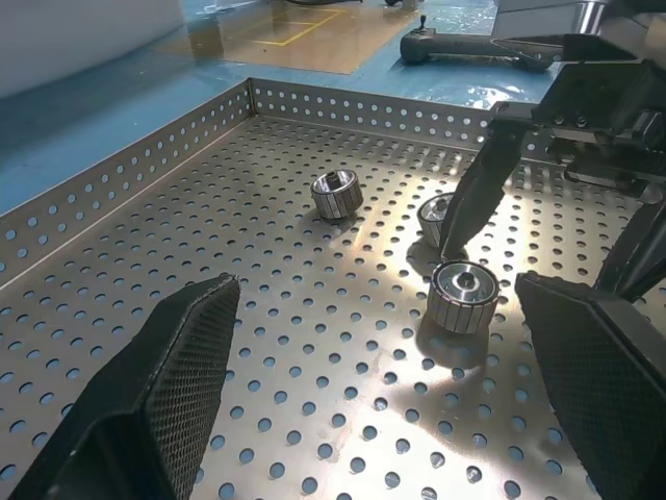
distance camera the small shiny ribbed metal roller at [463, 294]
21 centimetres
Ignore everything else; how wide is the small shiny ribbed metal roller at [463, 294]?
3 centimetres
